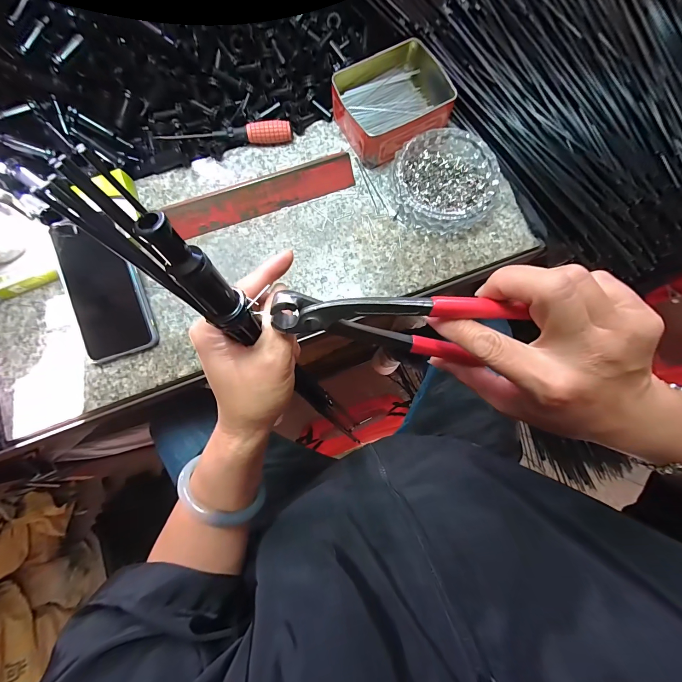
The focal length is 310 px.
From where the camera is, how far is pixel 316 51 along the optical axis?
38.2 centimetres

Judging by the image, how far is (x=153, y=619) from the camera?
0.216 meters

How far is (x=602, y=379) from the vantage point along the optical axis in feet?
0.524

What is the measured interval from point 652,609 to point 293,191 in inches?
17.59

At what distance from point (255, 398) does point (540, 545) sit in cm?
22.3

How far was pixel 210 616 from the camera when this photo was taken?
0.769 feet

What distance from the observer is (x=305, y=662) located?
0.553 feet

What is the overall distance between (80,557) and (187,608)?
120.3 centimetres

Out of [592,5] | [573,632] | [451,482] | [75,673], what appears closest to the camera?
[573,632]

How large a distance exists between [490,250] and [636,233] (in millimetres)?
154

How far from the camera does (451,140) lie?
0.375 meters

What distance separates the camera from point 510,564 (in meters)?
0.209

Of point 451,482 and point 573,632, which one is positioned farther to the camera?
point 451,482

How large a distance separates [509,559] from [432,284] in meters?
0.263

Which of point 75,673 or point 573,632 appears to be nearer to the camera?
point 573,632

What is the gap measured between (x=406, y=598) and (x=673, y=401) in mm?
202

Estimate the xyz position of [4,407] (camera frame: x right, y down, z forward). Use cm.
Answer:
(-36.9, 7.3, 33.7)

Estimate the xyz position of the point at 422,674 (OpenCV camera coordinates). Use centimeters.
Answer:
(3.9, 16.2, 14.9)

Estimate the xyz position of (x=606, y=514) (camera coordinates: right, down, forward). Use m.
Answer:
(0.203, 0.133, 0.235)

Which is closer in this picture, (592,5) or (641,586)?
(641,586)

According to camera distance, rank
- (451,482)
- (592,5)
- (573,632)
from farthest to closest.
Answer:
(592,5), (451,482), (573,632)

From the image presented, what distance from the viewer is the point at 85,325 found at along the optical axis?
13.26 inches

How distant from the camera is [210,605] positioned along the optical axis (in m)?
0.237
